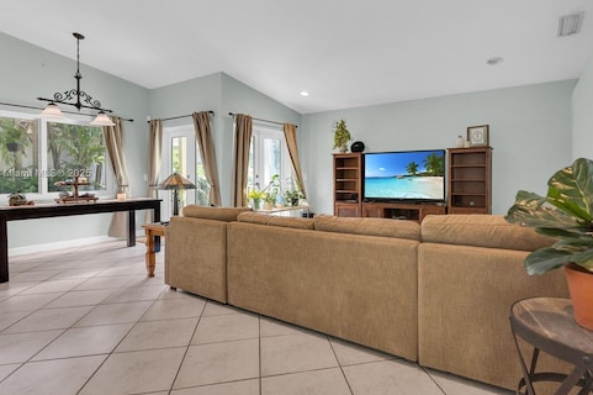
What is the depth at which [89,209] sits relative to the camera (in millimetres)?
4138

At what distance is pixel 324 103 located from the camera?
583 cm

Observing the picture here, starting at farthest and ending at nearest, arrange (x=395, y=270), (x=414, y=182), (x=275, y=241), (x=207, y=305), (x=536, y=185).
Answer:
(x=414, y=182) > (x=536, y=185) > (x=207, y=305) > (x=275, y=241) > (x=395, y=270)

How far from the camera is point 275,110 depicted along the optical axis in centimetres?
602

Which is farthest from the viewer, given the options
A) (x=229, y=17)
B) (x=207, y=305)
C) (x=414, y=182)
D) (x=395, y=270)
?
(x=414, y=182)

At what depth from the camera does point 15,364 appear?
7.05ft

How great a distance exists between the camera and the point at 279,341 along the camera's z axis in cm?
225

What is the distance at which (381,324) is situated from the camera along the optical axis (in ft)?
6.38

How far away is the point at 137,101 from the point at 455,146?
5316 millimetres

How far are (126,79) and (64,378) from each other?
194 inches

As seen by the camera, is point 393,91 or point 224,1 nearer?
point 224,1

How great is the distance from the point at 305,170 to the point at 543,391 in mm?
5441

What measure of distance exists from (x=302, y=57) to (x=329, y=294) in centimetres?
321

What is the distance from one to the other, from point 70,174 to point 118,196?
3.73ft

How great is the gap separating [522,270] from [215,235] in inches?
84.1

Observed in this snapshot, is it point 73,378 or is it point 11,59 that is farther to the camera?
point 11,59

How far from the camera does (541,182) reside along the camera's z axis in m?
4.24

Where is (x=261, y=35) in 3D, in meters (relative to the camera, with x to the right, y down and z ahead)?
(-0.39, -1.90, 3.78)

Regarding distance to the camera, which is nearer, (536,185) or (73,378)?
(73,378)

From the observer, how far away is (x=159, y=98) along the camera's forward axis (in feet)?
19.2

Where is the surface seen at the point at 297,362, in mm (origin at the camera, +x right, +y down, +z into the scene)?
(20, 948, 1999)

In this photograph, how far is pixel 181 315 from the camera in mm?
2712

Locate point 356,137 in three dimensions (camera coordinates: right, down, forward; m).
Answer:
(1.13, -1.11, 5.91)
